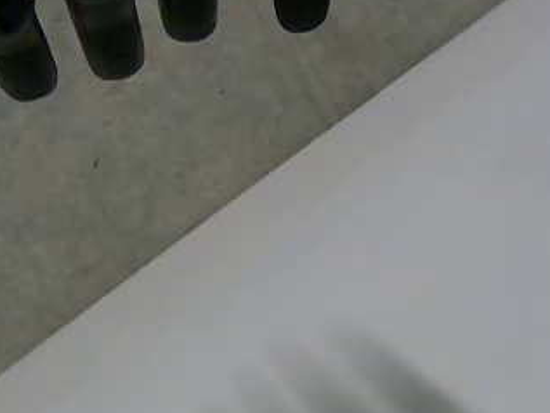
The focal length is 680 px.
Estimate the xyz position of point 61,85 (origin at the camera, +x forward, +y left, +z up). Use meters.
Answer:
(0.606, 0.179, 0.100)

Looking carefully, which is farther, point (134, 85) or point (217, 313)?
point (134, 85)

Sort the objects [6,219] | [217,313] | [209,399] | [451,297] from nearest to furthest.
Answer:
1. [451,297]
2. [209,399]
3. [217,313]
4. [6,219]

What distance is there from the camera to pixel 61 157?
61.5 centimetres

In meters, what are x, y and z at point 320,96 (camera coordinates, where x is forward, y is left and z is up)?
(0.678, -0.045, 0.106)

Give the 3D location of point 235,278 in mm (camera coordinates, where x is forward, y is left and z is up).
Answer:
(498, 29, -53)

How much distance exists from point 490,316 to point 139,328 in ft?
1.004

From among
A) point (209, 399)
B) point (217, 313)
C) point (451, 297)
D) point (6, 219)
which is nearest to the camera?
point (451, 297)

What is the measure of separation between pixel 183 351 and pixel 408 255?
0.164 m

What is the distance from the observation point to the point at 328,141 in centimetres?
65.0

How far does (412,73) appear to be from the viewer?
68.5 cm

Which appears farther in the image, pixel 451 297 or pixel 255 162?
pixel 255 162

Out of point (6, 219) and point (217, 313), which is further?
point (6, 219)

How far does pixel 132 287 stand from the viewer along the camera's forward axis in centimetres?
61.7

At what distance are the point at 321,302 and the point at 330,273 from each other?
3.0cm

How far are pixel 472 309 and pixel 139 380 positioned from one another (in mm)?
237

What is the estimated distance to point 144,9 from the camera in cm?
61.5

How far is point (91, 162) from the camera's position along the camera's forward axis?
62.3cm

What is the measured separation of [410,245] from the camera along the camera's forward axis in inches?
15.12

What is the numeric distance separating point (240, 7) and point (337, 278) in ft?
1.089

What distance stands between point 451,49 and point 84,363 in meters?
0.447

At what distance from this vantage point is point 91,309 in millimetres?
634

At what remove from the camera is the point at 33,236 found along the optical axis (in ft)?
2.030
